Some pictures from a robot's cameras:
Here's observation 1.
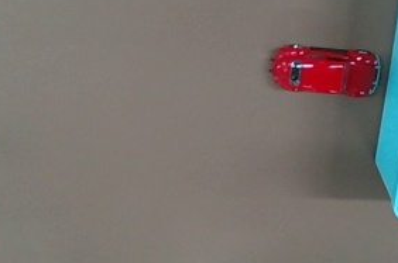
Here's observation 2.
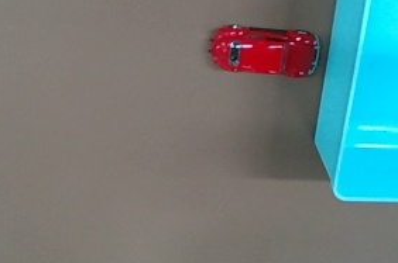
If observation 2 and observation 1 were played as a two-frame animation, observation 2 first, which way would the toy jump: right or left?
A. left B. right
B

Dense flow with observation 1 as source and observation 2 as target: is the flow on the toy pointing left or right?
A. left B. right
A

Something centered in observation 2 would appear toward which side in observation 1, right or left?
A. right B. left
A

